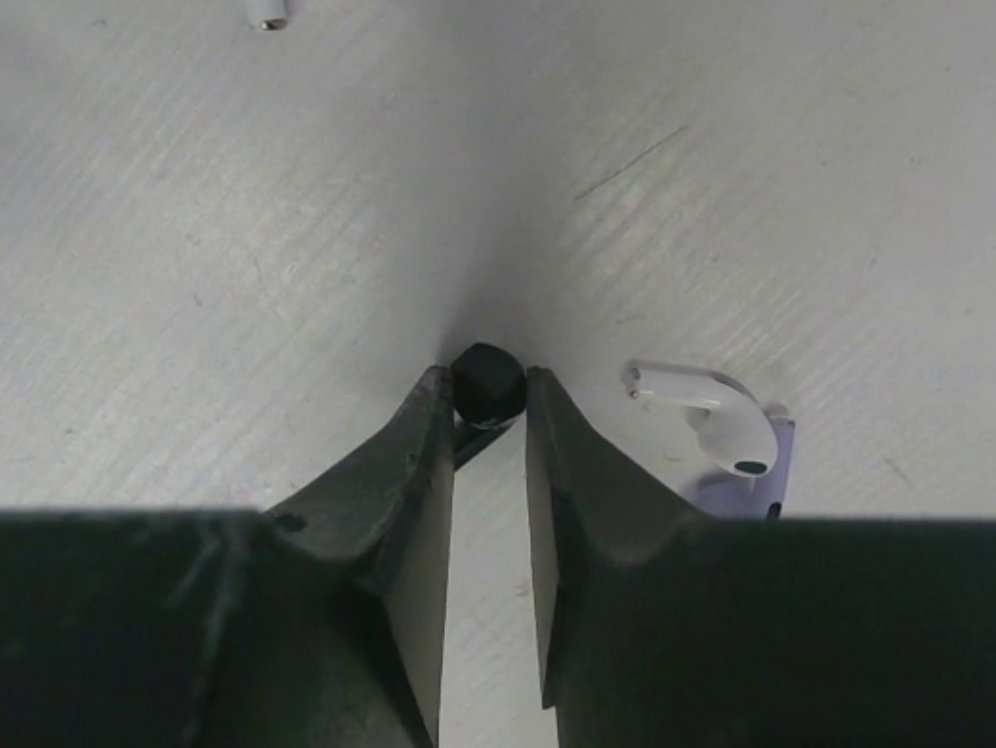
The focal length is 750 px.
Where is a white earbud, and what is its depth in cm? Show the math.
Pixel: (735, 432)
Opposite edges: (652, 365), (776, 463)
Apparent size = sqrt((776 - 652)**2 + (463 - 365)**2) = 158 px
Actual size ~ 3.1 cm
Depth = focal length * actual size / apparent size = 750 * 3.1 / 158 = 14.7 cm
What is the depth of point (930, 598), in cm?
3.2
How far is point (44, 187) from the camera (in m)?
0.13
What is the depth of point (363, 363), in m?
0.15
